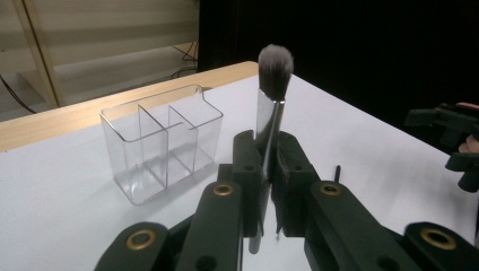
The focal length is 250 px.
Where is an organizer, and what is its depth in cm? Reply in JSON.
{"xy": [162, 128], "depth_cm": 25.3}
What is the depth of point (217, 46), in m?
1.505
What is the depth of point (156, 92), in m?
0.521
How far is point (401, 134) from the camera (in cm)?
52.9
